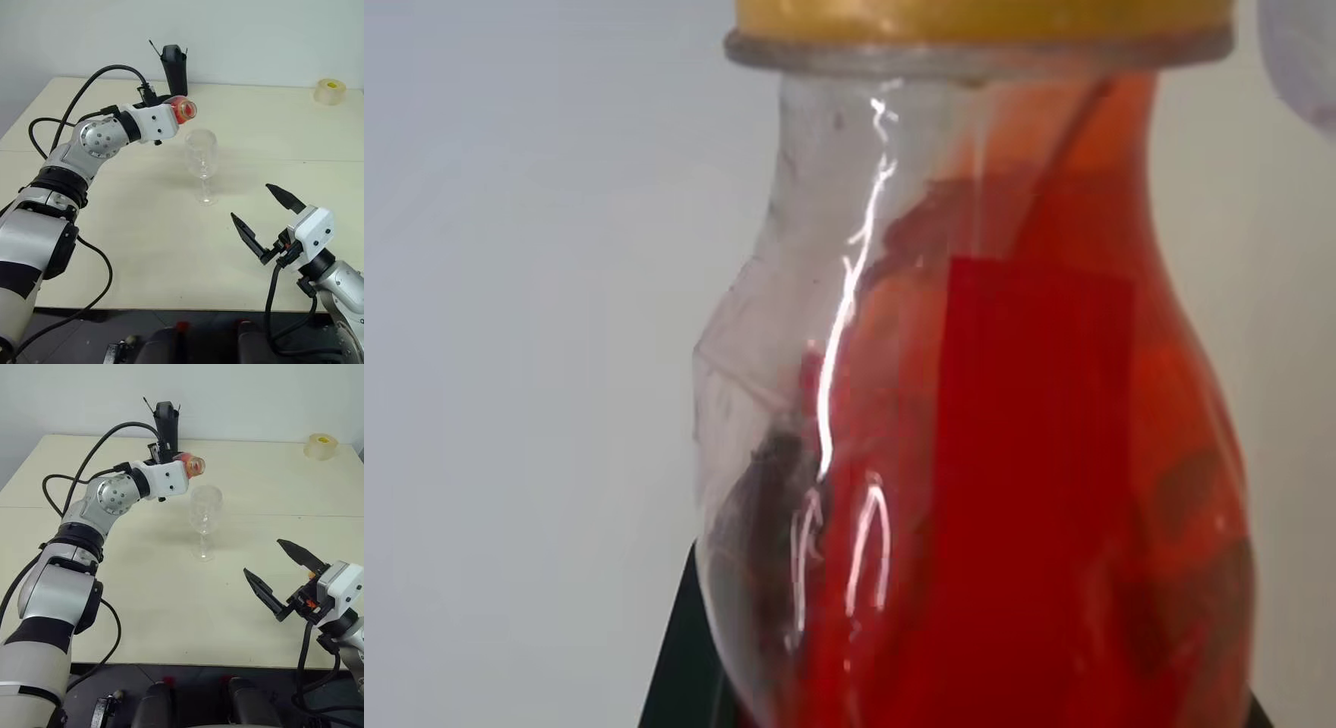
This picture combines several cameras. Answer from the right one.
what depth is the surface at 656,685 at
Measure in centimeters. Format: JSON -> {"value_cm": 6.3}
